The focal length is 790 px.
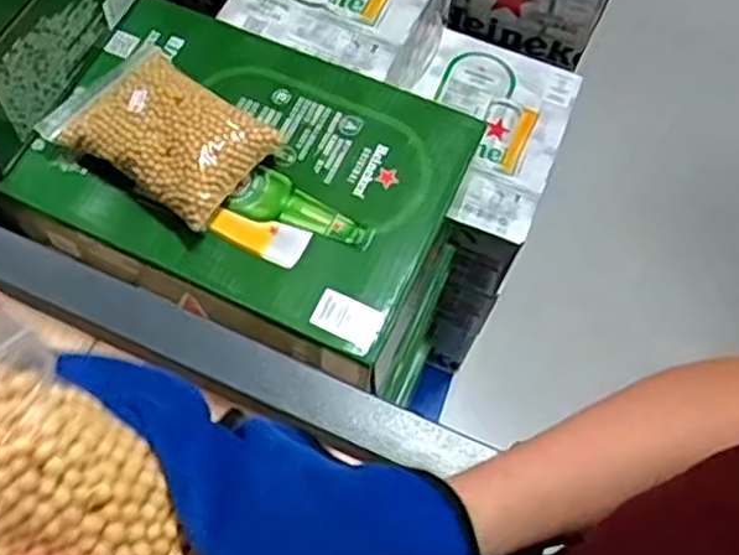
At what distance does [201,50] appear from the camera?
0.708m

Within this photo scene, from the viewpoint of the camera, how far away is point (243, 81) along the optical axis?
0.694 m

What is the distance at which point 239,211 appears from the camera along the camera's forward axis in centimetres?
64.1

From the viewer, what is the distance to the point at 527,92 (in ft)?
3.099

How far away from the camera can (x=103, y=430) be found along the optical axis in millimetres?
284

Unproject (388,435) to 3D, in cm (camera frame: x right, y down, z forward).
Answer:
(1.1, 10.1, 53.3)

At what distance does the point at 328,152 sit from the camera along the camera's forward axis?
2.182 feet

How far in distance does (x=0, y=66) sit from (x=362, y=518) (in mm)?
459

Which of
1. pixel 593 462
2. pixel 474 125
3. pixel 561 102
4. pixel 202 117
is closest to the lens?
pixel 593 462

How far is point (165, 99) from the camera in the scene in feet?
2.026

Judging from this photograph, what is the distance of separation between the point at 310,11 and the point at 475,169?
0.258 m

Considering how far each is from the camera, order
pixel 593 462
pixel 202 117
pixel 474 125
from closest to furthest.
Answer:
pixel 593 462 → pixel 202 117 → pixel 474 125

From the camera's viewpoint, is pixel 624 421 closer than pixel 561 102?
Yes

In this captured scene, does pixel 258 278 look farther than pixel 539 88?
No

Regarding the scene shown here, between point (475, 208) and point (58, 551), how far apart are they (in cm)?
66.3

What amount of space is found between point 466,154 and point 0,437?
479mm

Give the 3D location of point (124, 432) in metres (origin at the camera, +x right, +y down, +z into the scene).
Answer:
(-0.092, 0.058, 0.297)

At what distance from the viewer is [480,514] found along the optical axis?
351mm

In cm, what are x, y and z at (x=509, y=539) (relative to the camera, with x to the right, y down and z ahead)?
(5.7, 10.7, 34.8)

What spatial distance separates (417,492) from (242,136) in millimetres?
363

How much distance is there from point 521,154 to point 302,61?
311 mm

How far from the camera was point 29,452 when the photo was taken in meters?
0.260
